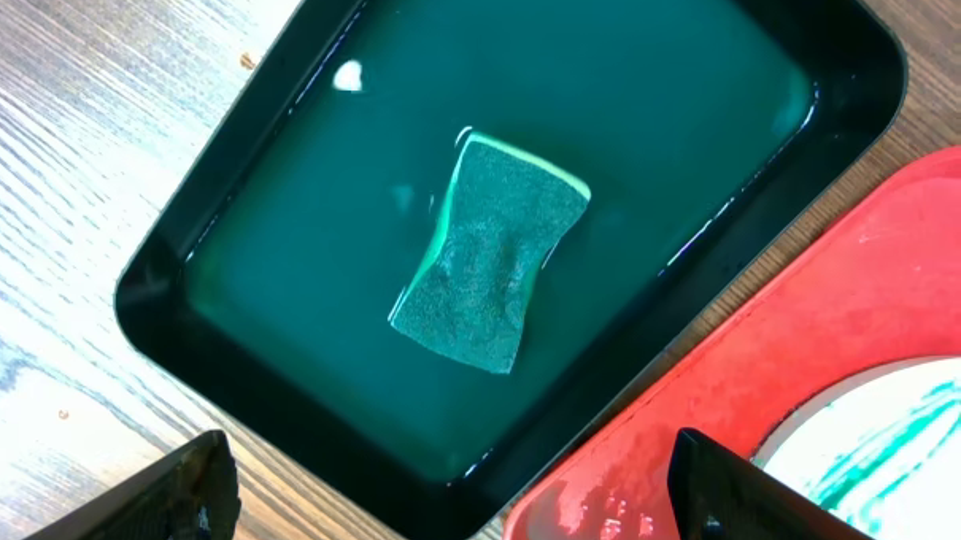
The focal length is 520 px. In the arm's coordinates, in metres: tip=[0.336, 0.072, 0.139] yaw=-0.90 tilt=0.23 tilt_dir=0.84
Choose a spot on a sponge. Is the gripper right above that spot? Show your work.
Sponge: pixel (490, 254)
Spot straight below the gripper: (462, 287)
Gap right in the image ~ 0.010 m
Gap up in the image ~ 0.015 m
Image right, in the arm's axes = (cos(yaw), sin(yaw)) = (cos(-0.90), sin(-0.90)) = (0.622, -0.783)
Image up, in the arm's axes = (-sin(yaw), cos(yaw)) = (0.783, 0.622)
Move = gap right * image right + gap up * image up = 0.010 * (0.622, -0.783) + 0.015 * (0.783, 0.622) = (0.018, 0.001) m
New position = tip + move = (0.336, 0.072) + (0.018, 0.001) = (0.354, 0.073) m
Distance to move = sqrt(0.018**2 + 0.001**2) = 0.018 m
Lined up (within 0.02 m)? 0.018 < 0.02, so yes
